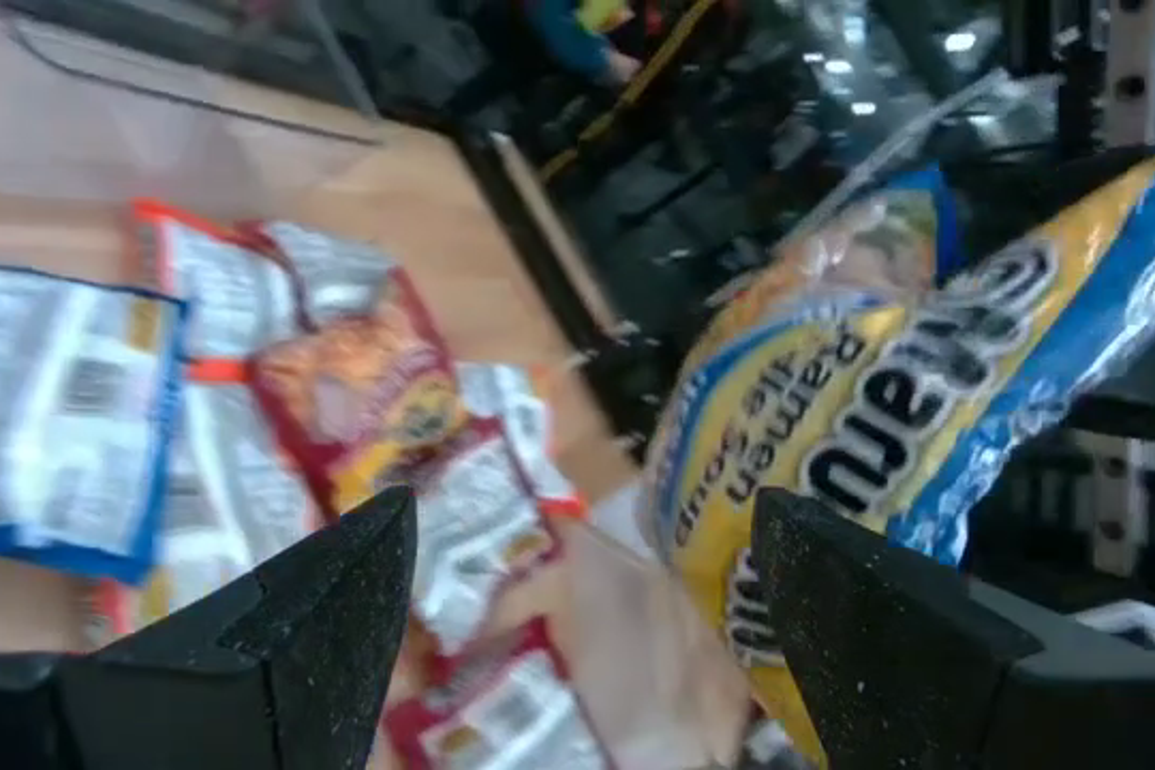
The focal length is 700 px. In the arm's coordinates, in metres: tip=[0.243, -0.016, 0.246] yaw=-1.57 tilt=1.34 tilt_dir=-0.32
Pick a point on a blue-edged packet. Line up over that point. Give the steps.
Blue-edged packet: at (1, 428)
Where the gripper would land: left of the image
Offset right in the image: about -0.050 m (measured parallel to the ground, though from here the point appears right of the landing spot)
Offset up in the image: about 0.108 m
Image right, in the arm's axes = (cos(yaw), sin(yaw)) = (cos(-1.57), sin(-1.57)) = (0.001, -1.000)
Image up, in the arm's axes = (-sin(yaw), cos(yaw)) = (1.000, 0.001)
Move = offset right * image right + offset up * image up = -0.050 * (0.001, -1.000) + 0.108 * (1.000, 0.001) = (0.108, 0.050) m
New position = tip + move = (0.243, -0.016) + (0.108, 0.050) = (0.351, 0.034) m
Distance to move = sqrt(0.108^2 + 0.050^2) = 0.119 m
Lined up before moving (within 0.02 m)? 0.119 >= 0.02, so no
